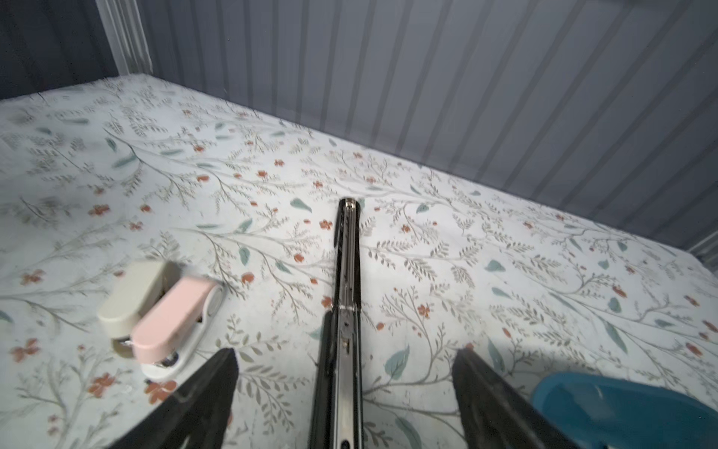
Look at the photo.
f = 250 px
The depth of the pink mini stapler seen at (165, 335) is 6 inches.
